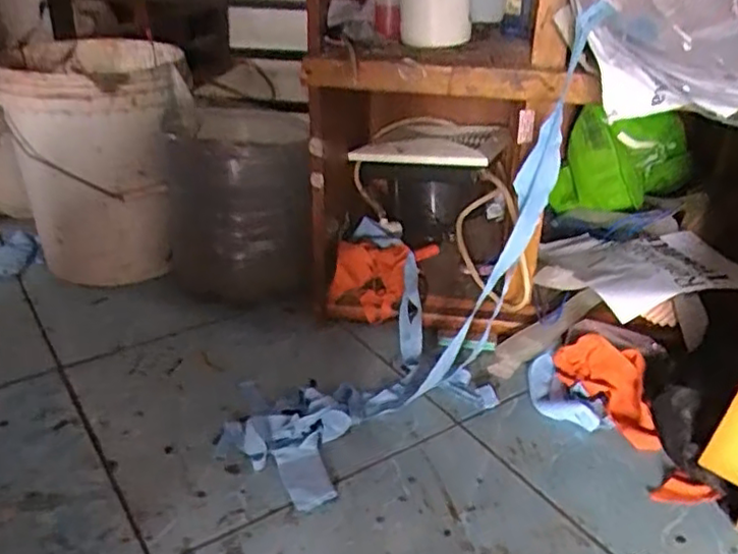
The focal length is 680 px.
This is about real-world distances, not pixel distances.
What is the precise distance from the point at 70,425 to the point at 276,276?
1.176 feet

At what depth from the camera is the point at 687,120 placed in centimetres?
122.7

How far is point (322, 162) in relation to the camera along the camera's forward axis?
3.257ft

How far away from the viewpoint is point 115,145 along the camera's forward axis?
104.3cm

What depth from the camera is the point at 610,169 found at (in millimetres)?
1173

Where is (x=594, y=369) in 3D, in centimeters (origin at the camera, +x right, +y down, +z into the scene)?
(30.9, 12.6, 92.4)

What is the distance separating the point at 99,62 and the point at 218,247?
18.53 inches

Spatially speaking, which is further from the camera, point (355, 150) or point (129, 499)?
point (355, 150)

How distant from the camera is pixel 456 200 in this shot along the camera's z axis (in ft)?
3.859

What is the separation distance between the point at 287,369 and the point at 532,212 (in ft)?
1.350

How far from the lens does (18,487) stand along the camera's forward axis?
0.766 m

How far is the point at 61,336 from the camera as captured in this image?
1.030 m

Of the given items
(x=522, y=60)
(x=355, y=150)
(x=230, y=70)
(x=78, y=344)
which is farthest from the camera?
(x=230, y=70)

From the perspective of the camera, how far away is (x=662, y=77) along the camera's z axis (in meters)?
0.718

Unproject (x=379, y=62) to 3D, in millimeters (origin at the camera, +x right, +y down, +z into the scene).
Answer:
(14, -285, 901)

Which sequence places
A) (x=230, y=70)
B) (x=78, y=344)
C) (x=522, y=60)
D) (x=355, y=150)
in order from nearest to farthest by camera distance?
1. (x=522, y=60)
2. (x=78, y=344)
3. (x=355, y=150)
4. (x=230, y=70)

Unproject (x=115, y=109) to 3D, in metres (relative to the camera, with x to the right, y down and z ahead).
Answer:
(-0.380, -0.251, 1.013)

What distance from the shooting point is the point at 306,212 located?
3.311 feet

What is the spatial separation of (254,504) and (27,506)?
0.816ft

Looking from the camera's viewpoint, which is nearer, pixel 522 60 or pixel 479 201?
pixel 522 60

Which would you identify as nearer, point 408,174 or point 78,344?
point 78,344

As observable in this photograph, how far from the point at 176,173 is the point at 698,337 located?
0.809 m

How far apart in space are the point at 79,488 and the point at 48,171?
522 millimetres
